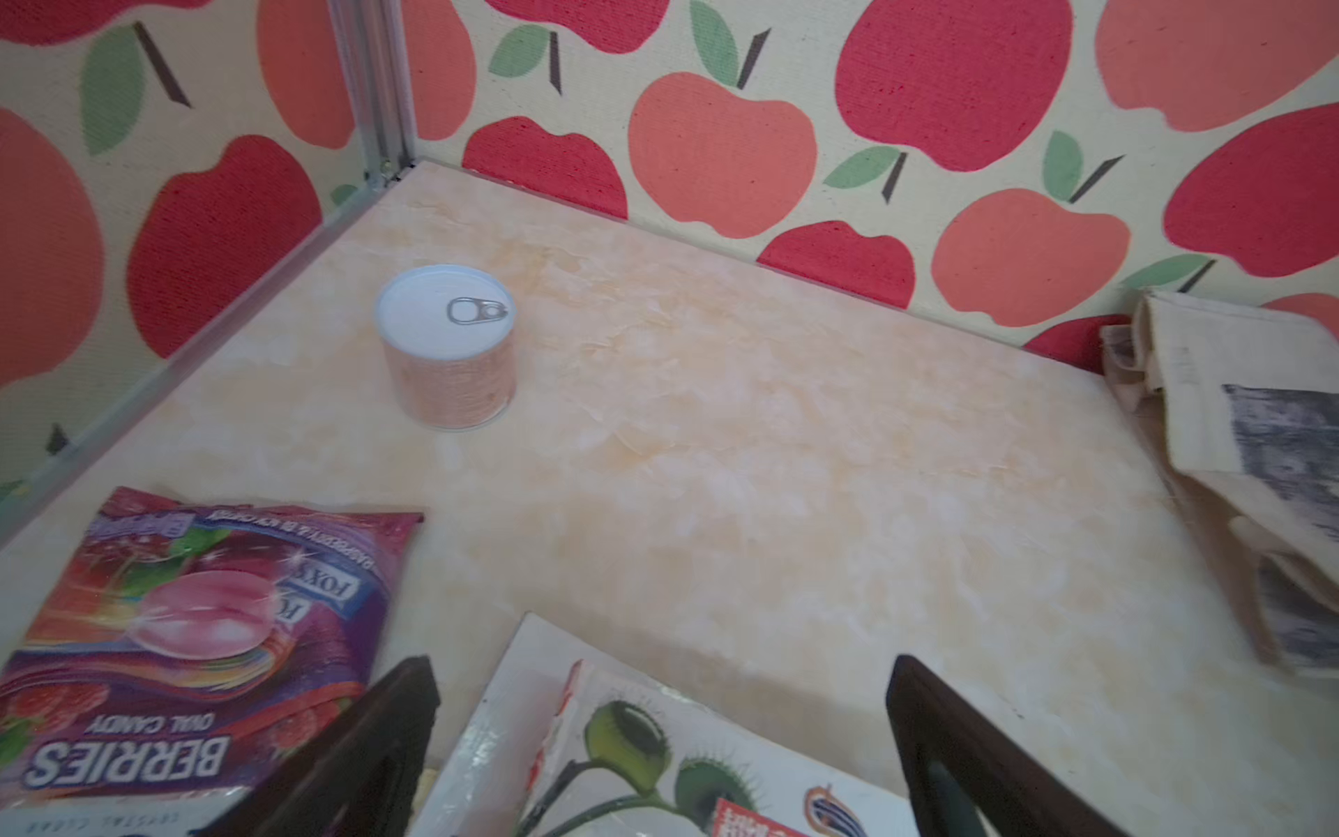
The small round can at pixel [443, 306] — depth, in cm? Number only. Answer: 27.3
